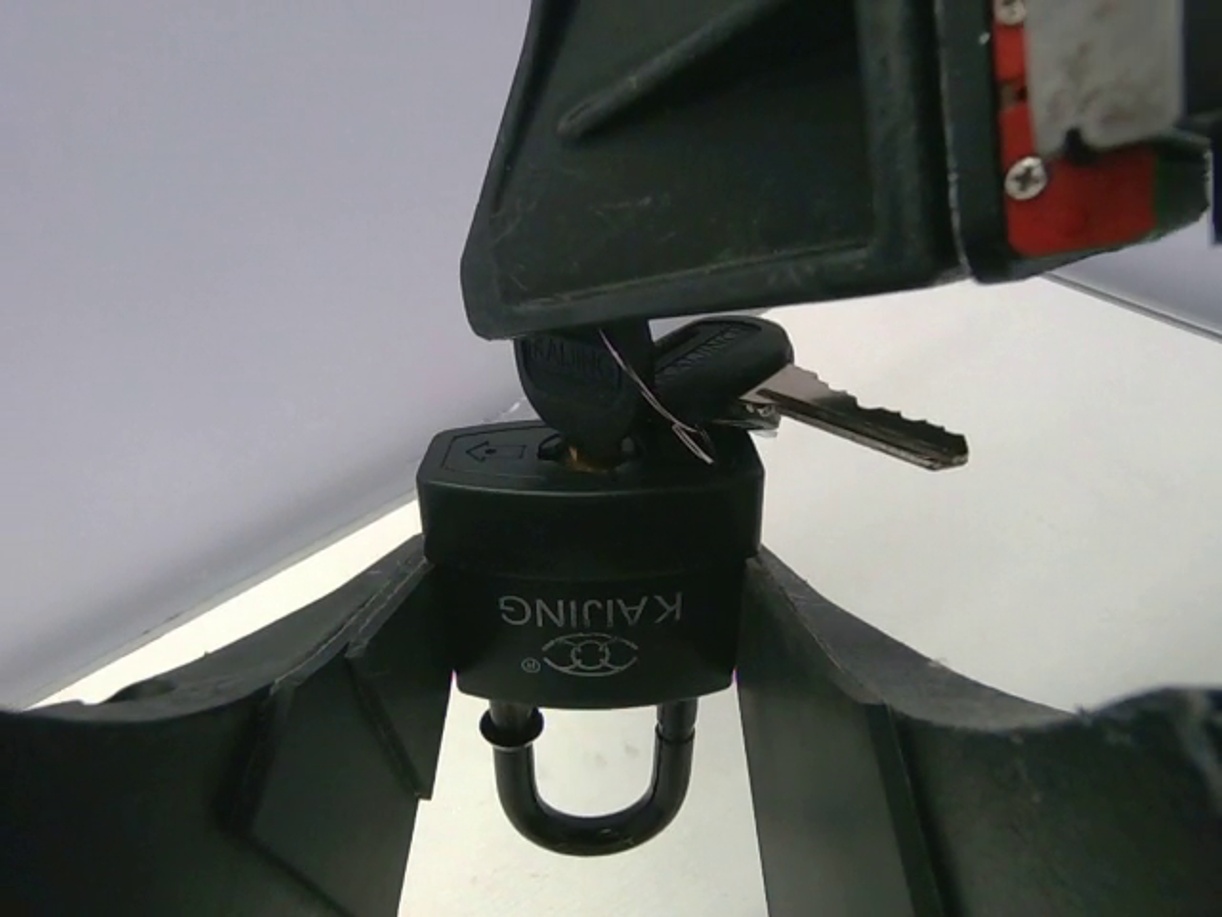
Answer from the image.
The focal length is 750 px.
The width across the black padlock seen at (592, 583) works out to 52 mm.
